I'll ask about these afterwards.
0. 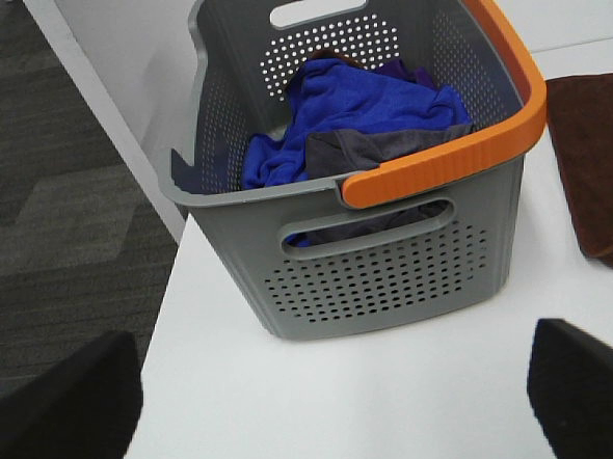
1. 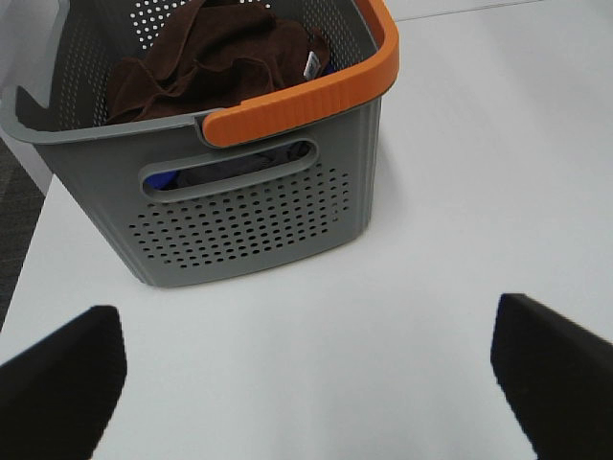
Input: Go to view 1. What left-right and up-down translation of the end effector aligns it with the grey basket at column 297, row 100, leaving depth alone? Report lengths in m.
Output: 0.002 metres left / 0.032 metres up.
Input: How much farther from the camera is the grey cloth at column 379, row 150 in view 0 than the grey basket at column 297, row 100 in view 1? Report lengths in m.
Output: 0.240 metres.
